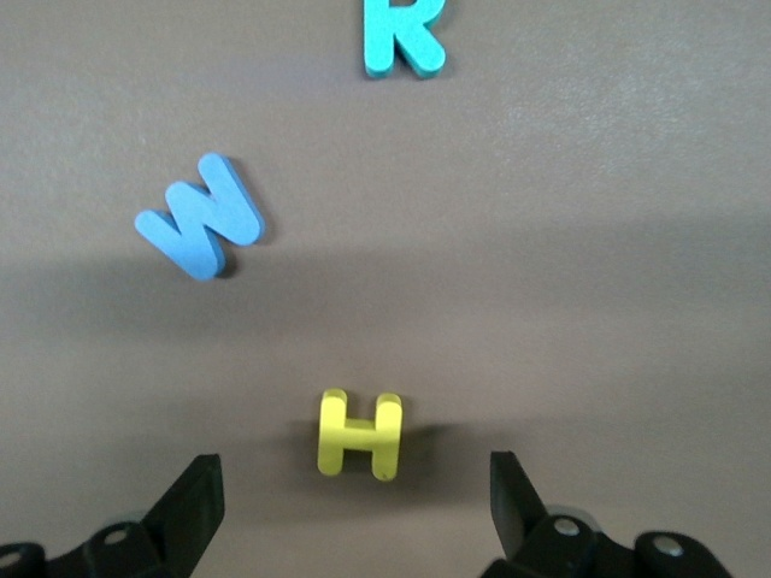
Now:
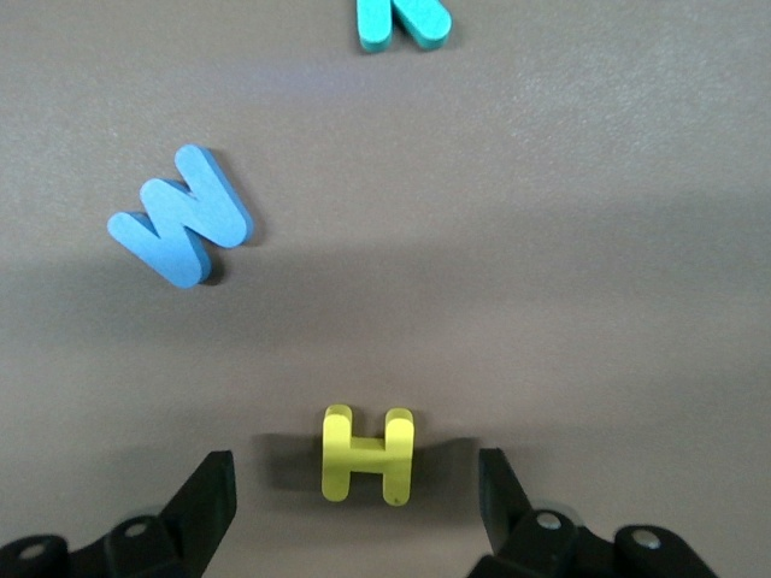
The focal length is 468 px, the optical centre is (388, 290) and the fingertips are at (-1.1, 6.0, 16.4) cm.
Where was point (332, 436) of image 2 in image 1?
[328, 417]
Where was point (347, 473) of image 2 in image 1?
[341, 450]
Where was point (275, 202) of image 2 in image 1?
[285, 207]
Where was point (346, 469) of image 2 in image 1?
[340, 446]
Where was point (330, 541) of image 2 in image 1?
[324, 511]
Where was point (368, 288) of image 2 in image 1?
[365, 285]
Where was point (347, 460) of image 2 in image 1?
[341, 439]
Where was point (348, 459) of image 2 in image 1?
[342, 437]
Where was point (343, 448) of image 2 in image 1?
[338, 428]
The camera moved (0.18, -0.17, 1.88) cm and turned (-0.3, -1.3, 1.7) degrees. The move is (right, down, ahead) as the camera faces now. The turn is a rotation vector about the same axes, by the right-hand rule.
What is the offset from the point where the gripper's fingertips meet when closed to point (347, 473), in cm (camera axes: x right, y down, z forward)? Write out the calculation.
Same point in image 1: (341, 450)
Lens distortion: small
Without the rotation = (341, 450) rotated by (0.3, 1.3, -1.7) degrees = (356, 448)
Parallax in y = 448 - 473 = -25 px
Pixels from centre = 448 - 290 = 158 px
Depth = (focal length · move down - pixels from centre · move ahead) / parallax = (468 · (-0.17) - 158 · 1.88) / (-25) = (-79.56 - 297.04) / (-25) = -376.6 / (-25) = 15.1 cm
Right of the camera = (x - centre x) · depth / focal length = (347 - 388) · 15.1 / 468 = -1.3 cm
Down from the camera = (y - centre y) · depth / focal length = (473 - 290) · 15.1 / 468 = 5.9 cm
From the fingertips = (right, down, depth) - fingertips = (-1.3, 5.9, 15.1) - (-1.1, 6.0, 16.4) = (-0.2, -0.1, -1.3) cm
Between the fingers? yes
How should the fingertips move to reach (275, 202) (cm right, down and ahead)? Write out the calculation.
Same point in image 1: (285, 207)
Lens distortion: small
Without the rotation = (285, 207) rotated by (0.3, 1.3, -1.7) degrees = (294, 208)
Parallax in x = 294 - 275 = 19 px
Pixels from centre = 294 - 388 = -94 px
Depth = (focal length · move right - pixels from centre · move ahead) / parallax = (468 · 0.18 - (-94) · 1.88) / 19 = (84.24 - (-176.72)) / 19 = 260.96 / 19 = 13.7 cm
Right of the camera = (x - centre x) · depth / focal length = (275 - 388) · 13.7 / 468 = -3.3 cm
Down from the camera = (y - centre y) · depth / focal length = (202 - 290) · 13.7 / 468 = -2.6 cm
From the fingertips = (right, down, depth) - fingertips = (-3.3, -2.6, 13.7) - (-1.1, 6.0, 16.4) = (-2.2, -8.6, -2.7) cm
Between the fingers? no
